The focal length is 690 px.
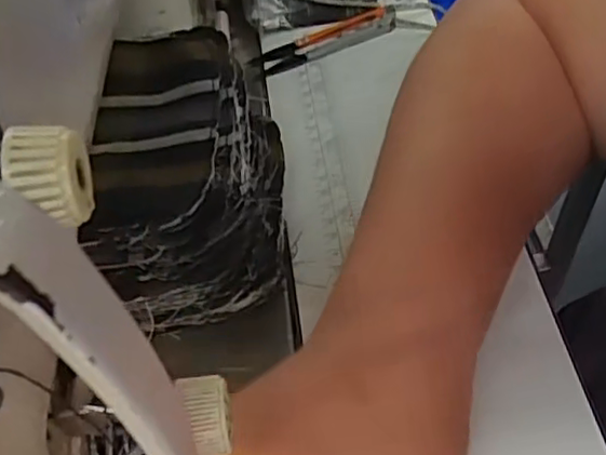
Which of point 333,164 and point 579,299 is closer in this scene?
point 333,164

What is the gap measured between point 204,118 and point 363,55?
0.17 m

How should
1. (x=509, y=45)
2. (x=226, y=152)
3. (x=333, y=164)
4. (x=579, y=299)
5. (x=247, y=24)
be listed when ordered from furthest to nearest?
(x=579, y=299)
(x=247, y=24)
(x=333, y=164)
(x=509, y=45)
(x=226, y=152)

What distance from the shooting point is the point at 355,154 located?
0.39m

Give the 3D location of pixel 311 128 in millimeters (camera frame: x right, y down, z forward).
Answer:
(5, -58, 403)

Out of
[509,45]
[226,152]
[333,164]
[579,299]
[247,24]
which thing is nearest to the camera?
[226,152]

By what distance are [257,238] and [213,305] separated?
3.7 cm

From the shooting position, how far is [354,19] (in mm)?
452

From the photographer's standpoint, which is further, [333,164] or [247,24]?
[247,24]

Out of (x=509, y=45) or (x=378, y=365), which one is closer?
(x=378, y=365)

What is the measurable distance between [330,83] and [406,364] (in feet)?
0.75

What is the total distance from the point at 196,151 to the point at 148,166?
0.02 m

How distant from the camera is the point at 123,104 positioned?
31.6 cm

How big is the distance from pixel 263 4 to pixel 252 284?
0.701ft

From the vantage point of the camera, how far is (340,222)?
36.0cm

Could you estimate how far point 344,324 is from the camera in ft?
0.85

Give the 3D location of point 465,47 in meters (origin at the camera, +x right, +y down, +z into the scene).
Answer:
(0.079, -0.088, 0.335)

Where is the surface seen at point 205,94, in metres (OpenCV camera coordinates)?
(-0.042, -0.058, 0.307)

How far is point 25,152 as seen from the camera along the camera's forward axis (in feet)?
0.32

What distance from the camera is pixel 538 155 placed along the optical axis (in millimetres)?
308

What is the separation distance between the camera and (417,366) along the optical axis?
240 mm

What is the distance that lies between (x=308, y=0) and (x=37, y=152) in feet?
1.24

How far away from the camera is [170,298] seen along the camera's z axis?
28.6 cm
